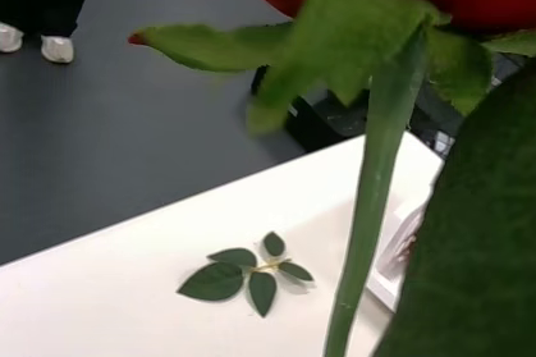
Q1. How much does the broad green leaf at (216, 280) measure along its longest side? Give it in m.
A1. 0.062 m

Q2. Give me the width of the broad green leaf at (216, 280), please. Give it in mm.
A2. 39 mm

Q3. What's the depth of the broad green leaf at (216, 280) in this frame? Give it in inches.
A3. 21.9 in

